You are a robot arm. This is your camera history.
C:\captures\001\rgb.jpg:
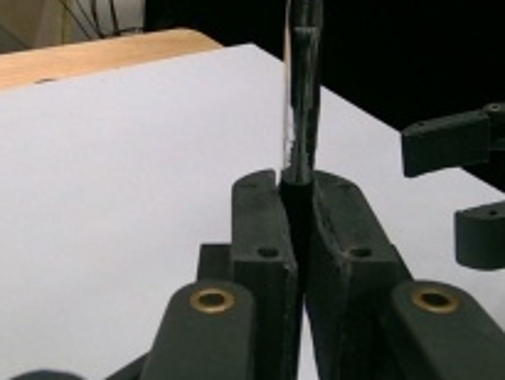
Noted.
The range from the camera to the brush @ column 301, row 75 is 9.1 cm.
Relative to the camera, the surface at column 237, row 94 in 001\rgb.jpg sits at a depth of 53.6 cm.
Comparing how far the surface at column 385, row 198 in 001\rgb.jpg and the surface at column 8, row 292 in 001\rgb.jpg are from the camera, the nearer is the surface at column 8, row 292 in 001\rgb.jpg.
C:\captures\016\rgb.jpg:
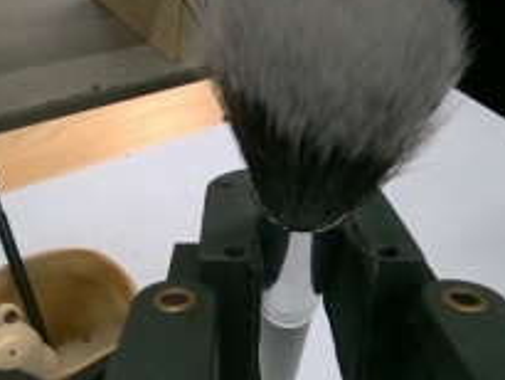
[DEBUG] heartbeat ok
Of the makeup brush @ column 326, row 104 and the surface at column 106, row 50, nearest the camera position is the makeup brush @ column 326, row 104.
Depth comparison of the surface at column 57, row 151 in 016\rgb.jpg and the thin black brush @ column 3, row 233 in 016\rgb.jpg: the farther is the surface at column 57, row 151 in 016\rgb.jpg.
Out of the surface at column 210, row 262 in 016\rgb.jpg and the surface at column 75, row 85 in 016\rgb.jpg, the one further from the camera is the surface at column 75, row 85 in 016\rgb.jpg.
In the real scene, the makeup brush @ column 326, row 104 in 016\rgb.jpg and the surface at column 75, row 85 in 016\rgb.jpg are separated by 166.4 cm, point to point.
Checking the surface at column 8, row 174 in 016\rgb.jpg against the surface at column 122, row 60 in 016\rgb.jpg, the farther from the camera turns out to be the surface at column 122, row 60 in 016\rgb.jpg.
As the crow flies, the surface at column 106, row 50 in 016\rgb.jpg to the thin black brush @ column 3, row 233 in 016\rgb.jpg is 168.4 cm.
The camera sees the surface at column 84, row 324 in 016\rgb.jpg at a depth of 27.7 cm.
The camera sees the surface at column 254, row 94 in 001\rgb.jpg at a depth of 54.6 cm.
